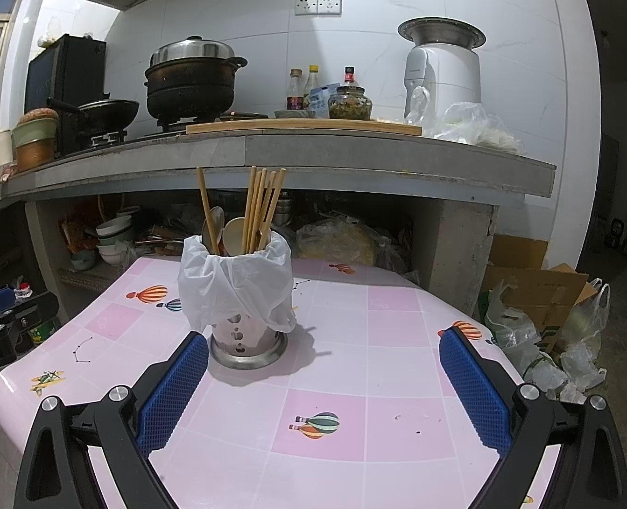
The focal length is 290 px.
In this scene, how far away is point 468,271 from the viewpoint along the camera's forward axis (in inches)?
22.32

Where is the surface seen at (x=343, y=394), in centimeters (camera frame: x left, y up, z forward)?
(-3.6, -17.5, 32.7)

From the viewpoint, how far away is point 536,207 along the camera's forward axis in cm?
94.6

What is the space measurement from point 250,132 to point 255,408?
436mm

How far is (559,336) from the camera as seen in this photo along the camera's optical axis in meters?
0.81

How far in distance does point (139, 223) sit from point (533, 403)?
3.849 ft

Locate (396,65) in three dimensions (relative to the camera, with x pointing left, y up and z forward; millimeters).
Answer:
(-295, 683, 842)

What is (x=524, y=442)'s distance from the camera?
4.4cm

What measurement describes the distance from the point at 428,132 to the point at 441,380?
0.49 meters

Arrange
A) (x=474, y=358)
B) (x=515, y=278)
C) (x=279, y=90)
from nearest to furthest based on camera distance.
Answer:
(x=474, y=358), (x=515, y=278), (x=279, y=90)

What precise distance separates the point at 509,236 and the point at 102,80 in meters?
2.05

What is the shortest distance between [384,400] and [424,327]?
0.18 m

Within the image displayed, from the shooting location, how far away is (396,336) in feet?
1.41

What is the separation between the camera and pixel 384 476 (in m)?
0.22

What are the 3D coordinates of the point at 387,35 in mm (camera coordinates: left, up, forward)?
(-265, 802, 798)

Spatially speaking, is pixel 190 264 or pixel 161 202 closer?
pixel 190 264

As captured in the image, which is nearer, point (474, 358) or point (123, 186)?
point (474, 358)

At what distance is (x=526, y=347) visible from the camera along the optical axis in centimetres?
56.5

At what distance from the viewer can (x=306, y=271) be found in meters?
0.62

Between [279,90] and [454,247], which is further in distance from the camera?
[279,90]

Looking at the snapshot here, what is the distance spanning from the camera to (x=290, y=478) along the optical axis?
21.9 centimetres

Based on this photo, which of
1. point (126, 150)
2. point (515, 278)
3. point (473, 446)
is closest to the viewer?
point (473, 446)

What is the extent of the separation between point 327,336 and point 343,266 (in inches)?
9.50
